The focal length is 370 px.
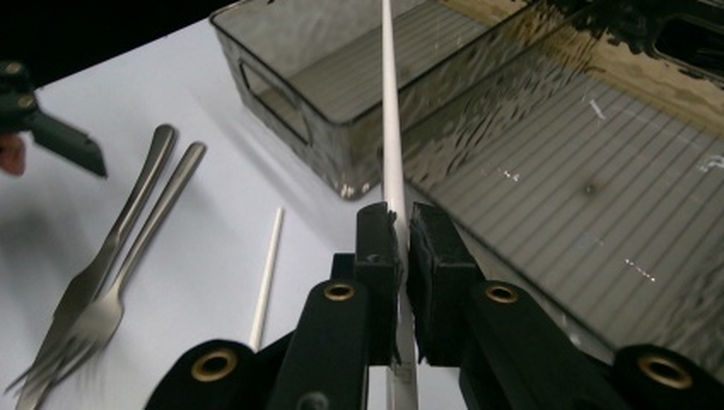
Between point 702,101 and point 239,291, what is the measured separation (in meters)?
0.360

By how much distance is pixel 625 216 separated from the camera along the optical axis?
9.50 inches

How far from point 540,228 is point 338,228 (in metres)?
0.132

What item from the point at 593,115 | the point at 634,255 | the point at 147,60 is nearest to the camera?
the point at 634,255

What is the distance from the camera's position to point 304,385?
48mm

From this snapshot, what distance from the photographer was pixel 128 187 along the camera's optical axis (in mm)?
283

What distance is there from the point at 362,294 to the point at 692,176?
29.7 centimetres

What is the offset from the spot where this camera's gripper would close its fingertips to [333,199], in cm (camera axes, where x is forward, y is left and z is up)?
(15.3, 2.9, 1.1)

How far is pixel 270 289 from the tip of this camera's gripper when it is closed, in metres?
0.143

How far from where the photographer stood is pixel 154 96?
342mm

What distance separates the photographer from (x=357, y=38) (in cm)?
37.0

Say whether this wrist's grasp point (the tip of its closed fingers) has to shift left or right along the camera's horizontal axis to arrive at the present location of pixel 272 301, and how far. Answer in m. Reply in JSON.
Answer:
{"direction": "left", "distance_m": 0.063}

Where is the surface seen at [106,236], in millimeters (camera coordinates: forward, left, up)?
(259, 179, -22)

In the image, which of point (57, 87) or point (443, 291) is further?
point (57, 87)

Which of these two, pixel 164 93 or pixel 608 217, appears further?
pixel 164 93

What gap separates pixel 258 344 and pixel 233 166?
0.460ft

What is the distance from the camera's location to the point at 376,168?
0.821ft

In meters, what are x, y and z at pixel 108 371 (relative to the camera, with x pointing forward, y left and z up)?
(0.209, 0.144, -0.095)

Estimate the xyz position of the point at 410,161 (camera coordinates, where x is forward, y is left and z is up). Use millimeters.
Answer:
(218, -29, 26)

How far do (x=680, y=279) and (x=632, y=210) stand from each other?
0.049 meters

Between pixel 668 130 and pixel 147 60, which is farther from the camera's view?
pixel 147 60

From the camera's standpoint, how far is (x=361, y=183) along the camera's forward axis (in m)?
0.252

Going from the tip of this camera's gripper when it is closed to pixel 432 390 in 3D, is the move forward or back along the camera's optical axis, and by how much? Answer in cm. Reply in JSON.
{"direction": "forward", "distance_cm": 8.0}

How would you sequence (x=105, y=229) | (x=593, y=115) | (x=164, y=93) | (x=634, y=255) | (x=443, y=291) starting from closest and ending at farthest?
(x=443, y=291), (x=634, y=255), (x=105, y=229), (x=593, y=115), (x=164, y=93)

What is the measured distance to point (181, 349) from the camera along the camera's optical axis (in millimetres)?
214

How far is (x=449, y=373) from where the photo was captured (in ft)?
0.646

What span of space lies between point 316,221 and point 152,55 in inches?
10.79
